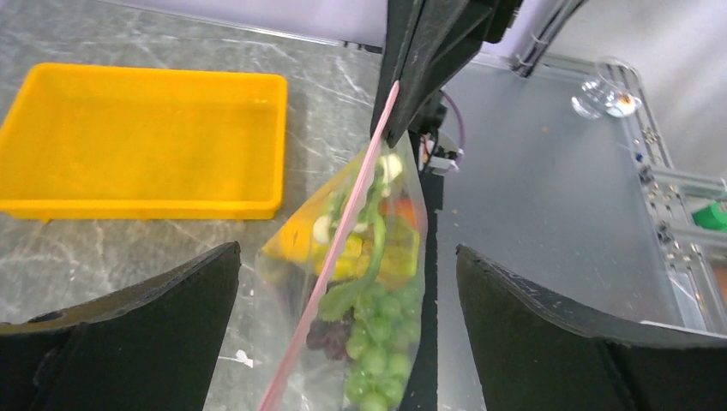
**Who is nearer to the camera, the spot at (x=561, y=327) or the spot at (x=509, y=134)? Tell me briefly.**
That's the spot at (x=561, y=327).

**Which would the camera see as farther away: the spot at (x=222, y=139) or the spot at (x=476, y=378)? Tell me briefly.**
The spot at (x=222, y=139) is the more distant one.

**Distance of the spot at (x=554, y=69) from the lens? Tell me briefly.**
I'd estimate 801 mm.

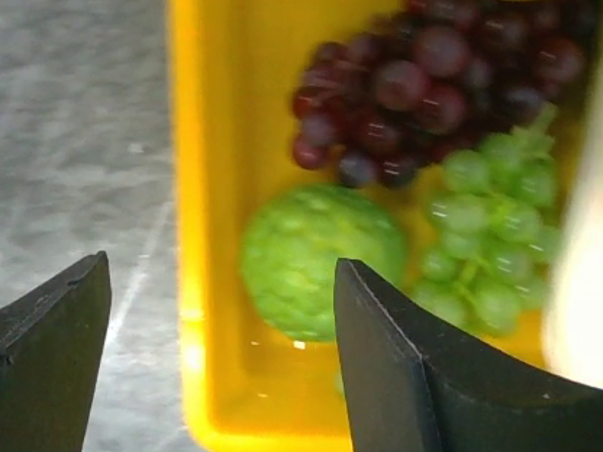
**Who is nearer to the camera, the spot at (x=310, y=23) or the spot at (x=486, y=52)? Tell me briefly.**
That's the spot at (x=486, y=52).

**Which would the camera see as farther away: the spot at (x=445, y=397) or the spot at (x=477, y=3)? Tell me briefly.**
The spot at (x=477, y=3) is the more distant one.

**Distance of the spot at (x=529, y=207) from the lens? Tell me briefly.**
I'd estimate 275 mm.

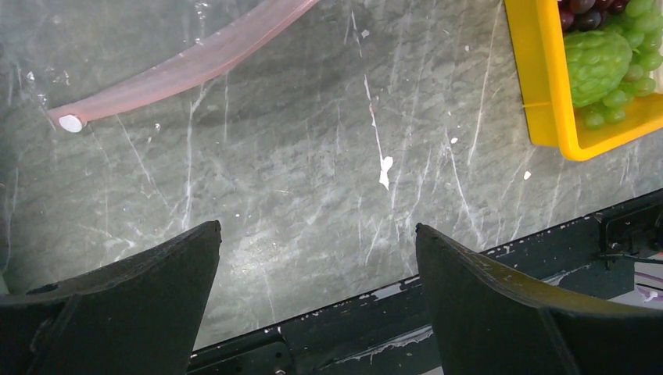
**Who is nearer to the camera, the spot at (x=241, y=100) or the spot at (x=324, y=338)? Tell me briefly.**
That's the spot at (x=241, y=100).

**Which would the camera see as farther away: the spot at (x=625, y=106) or the spot at (x=62, y=30)? Tell me briefly.**
The spot at (x=625, y=106) is the more distant one.

**Distance of the spot at (x=265, y=191) from the lens? Tell me briefly.**
I'd estimate 317 mm.

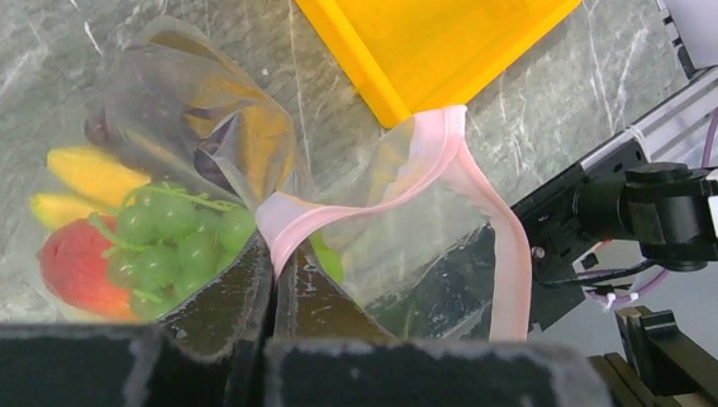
**Who is nearer to the camera, the spot at (x=559, y=263) or the spot at (x=71, y=39)? Tell me briefly.**
That's the spot at (x=71, y=39).

**Which would the camera see as farther away: the spot at (x=567, y=118) or the spot at (x=426, y=329)? Tell me briefly.**
The spot at (x=567, y=118) is the more distant one.

**Distance of the spot at (x=552, y=327) from the lens? Tell me briefly.**
I'd estimate 583 mm.

